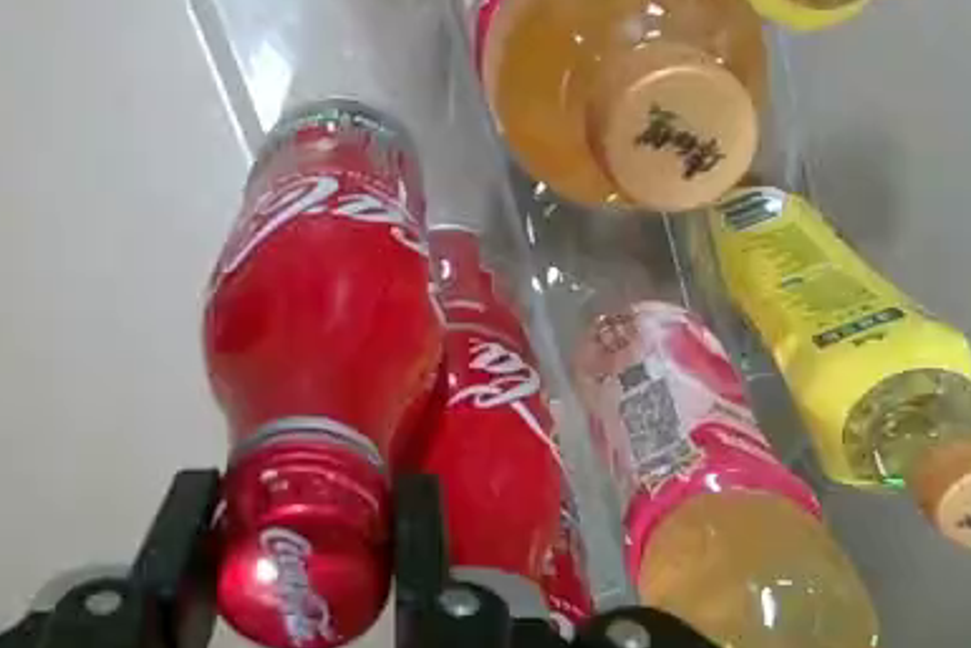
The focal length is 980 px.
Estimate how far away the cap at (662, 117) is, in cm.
18.4
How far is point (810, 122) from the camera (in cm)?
48.3
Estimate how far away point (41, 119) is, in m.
0.500
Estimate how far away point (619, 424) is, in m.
0.370
